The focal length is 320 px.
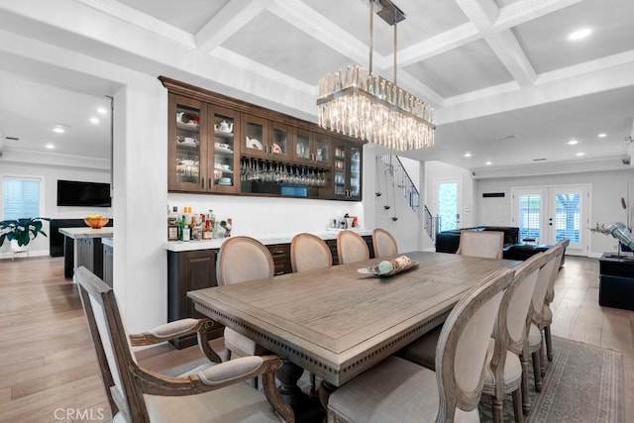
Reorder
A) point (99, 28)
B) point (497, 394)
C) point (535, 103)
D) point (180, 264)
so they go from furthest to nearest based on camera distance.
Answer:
point (535, 103) > point (180, 264) > point (99, 28) > point (497, 394)

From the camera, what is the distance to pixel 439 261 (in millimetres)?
2932

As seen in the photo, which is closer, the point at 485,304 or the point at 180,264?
the point at 485,304

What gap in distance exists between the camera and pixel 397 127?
2627 mm

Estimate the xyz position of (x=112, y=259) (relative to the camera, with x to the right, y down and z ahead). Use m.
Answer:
(-2.18, 0.51, 3.38)

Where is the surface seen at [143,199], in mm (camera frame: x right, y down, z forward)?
(-1587, -109, 2895)

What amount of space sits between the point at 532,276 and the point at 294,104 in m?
2.99

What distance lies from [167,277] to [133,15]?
87.7 inches

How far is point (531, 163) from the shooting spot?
8844 mm

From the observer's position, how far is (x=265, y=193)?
395 centimetres

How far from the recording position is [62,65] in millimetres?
2469

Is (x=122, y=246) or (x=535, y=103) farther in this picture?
(x=535, y=103)

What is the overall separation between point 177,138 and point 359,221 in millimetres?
3101

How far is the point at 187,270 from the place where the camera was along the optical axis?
2904 mm

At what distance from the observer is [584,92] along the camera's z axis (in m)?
3.28

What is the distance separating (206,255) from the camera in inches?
118

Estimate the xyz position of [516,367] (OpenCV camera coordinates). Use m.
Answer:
(1.02, 0.79, 1.61)

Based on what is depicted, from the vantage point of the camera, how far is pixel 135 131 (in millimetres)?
2850

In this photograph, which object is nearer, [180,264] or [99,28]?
[99,28]

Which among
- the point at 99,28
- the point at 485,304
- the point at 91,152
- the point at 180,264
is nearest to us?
the point at 485,304

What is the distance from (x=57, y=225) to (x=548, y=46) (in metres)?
10.6

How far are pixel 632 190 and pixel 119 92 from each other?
11.4 meters

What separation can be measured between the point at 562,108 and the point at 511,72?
1018mm
